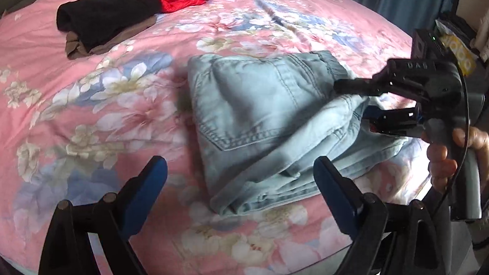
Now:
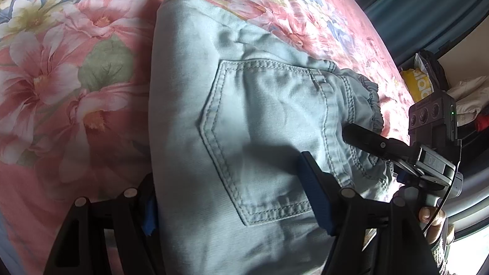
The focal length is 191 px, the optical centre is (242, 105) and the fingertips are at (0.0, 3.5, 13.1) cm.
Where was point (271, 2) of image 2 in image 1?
[280, 40]
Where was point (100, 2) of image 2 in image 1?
[171, 70]
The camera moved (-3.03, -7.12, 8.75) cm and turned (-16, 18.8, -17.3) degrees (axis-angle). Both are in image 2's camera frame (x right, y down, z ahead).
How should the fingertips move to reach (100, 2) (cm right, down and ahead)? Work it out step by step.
In image 1: (171, 70)
Lens distortion: too large to triangulate
Depth ≈ 11.5 cm
Right of the camera ≈ -12.6 cm
Down from the camera ≈ -9.2 cm
From the fingertips = (right, down, depth) − fingertips = (-12.6, -9.2, 11.5) − (0.0, 3.5, 13.1) = (-12.6, -12.7, -1.6) cm
Is that point where the fingertips would close? no
